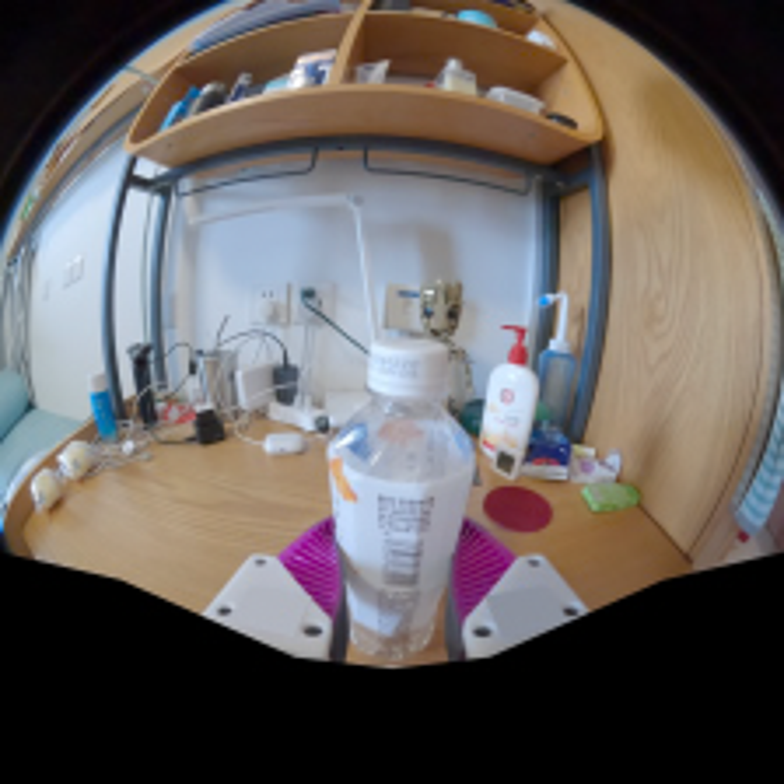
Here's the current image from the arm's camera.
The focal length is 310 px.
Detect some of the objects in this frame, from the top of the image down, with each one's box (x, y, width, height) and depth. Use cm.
1. blue spray bottle: [539, 294, 39, 136]; 43.5 cm
2. white pump bottle: [480, 326, 59, 154]; 38.0 cm
3. blue cylindrical bottle: [539, 350, 39, 80]; 43.6 cm
4. white power strip: [234, 364, 39, 49]; 48.6 cm
5. black power adapter: [273, 364, 25, 42]; 50.3 cm
6. white power strip: [266, 402, 63, 28]; 48.6 cm
7. black power adapter: [196, 406, 28, 38]; 40.8 cm
8. blue box: [522, 427, 48, 53]; 40.0 cm
9. green packet: [581, 483, 59, 28]; 30.7 cm
10. red round coaster: [483, 486, 70, 46]; 31.3 cm

